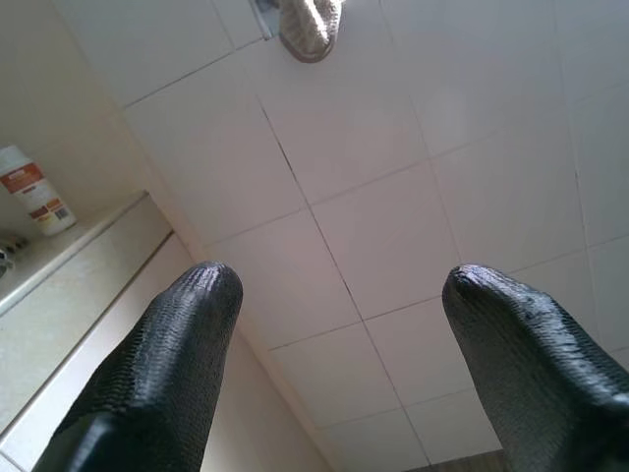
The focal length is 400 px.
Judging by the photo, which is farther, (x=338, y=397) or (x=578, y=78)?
(x=338, y=397)

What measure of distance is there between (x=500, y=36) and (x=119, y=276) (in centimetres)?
56.3

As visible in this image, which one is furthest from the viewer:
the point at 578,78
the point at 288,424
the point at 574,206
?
the point at 288,424

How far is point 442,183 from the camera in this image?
1.936 feet

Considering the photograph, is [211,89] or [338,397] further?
[338,397]

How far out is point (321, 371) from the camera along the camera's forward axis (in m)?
0.800

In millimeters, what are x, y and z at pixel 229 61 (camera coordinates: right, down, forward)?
(-114, -229, 522)

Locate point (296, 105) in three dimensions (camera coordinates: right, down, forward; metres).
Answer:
(-0.027, -0.177, 0.544)

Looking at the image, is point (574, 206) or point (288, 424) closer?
point (574, 206)

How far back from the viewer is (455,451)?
2.985 ft

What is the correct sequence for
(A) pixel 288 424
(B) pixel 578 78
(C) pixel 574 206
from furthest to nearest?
(A) pixel 288 424
(C) pixel 574 206
(B) pixel 578 78

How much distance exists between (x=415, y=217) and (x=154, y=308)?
57.8cm

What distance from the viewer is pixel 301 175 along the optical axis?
594 millimetres

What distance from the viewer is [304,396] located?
834 mm

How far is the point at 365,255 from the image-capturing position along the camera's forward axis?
0.659 meters

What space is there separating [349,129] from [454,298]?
491 mm

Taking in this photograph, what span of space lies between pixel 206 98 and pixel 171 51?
0.072m

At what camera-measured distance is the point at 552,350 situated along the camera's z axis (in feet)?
0.205

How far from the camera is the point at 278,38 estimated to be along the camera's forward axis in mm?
505

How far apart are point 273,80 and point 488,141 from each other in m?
0.310

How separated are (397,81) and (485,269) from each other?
48.7cm

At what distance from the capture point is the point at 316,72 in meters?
0.521

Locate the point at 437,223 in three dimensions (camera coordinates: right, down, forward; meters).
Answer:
(0.190, -0.018, 0.622)
